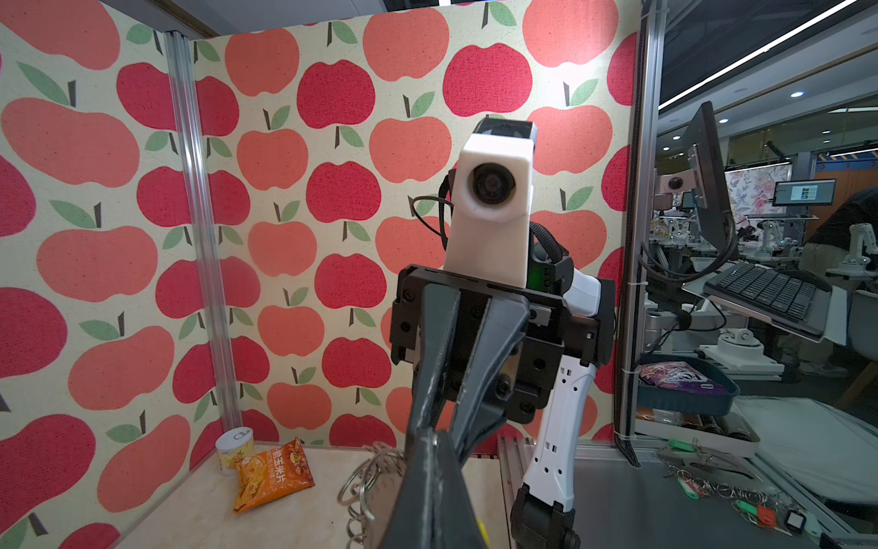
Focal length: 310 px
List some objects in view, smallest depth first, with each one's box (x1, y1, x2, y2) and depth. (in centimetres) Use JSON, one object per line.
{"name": "black computer monitor", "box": [680, 102, 732, 253], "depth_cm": 51.8}
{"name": "black keyboard", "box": [705, 263, 829, 334], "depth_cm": 53.0}
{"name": "orange snack bag", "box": [233, 437, 315, 513], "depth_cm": 65.0}
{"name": "blue plastic bin", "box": [637, 354, 740, 416], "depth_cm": 74.3}
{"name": "purple snack bag", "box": [640, 361, 728, 396], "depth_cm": 74.7}

